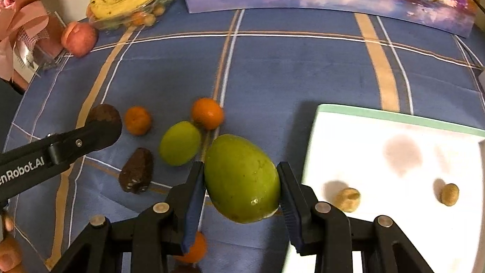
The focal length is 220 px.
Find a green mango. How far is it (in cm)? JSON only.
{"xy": [243, 177], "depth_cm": 9.2}
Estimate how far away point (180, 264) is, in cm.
17.2
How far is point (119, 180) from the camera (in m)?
0.201
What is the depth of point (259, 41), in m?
0.287
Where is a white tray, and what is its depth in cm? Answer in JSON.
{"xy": [396, 123], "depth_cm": 18.6}
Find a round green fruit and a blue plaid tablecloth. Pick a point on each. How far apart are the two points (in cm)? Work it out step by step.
Round green fruit: at (179, 143), depth ≈ 20.5 cm
Blue plaid tablecloth: at (292, 67), depth ≈ 25.6 cm
Difference across the image ≈ 15.1 cm
Depth difference = 25.6 − 20.5 = 5.1 cm
Total distance = √(difference across the image² + depth difference²) = √(15.1² + 5.1²) = 15.9 cm
